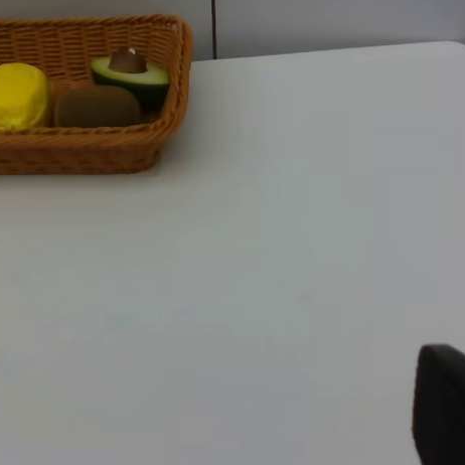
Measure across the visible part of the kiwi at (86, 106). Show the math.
True size ≈ 7.6 cm
Edge pixels: (55, 106), (139, 106)
Size in pixels = 139 − 55 = 84 px
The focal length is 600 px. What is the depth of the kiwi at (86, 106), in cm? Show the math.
Distance = focal length × true size ÷ size in pixels = 600 × 7.6 ÷ 84 = 54.3 cm
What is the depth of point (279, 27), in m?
0.690
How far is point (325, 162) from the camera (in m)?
0.552
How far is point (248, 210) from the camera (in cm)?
52.0
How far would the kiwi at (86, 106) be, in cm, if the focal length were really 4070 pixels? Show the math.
Distance = focal length × true size ÷ size in pixels = 4070 × 7.6 ÷ 84 = 368.2 cm
